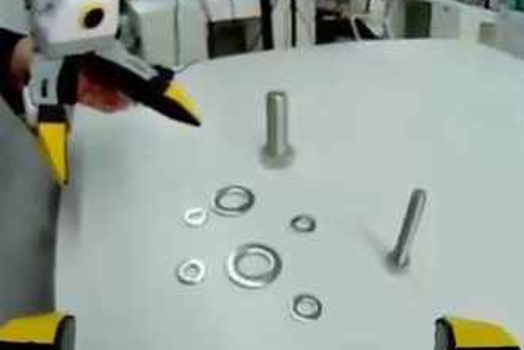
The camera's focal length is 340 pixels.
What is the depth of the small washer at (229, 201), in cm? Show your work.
Real size ≈ 3.5 cm
Edges: (211, 201), (254, 201)
Size in pixels = 254 − 211 = 43 px
Distance = focal length × real size ÷ size in pixels = 340 × 3.5 ÷ 43 = 27.7 cm
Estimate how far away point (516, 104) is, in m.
0.438
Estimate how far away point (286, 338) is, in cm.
17.2
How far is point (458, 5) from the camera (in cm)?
260.0
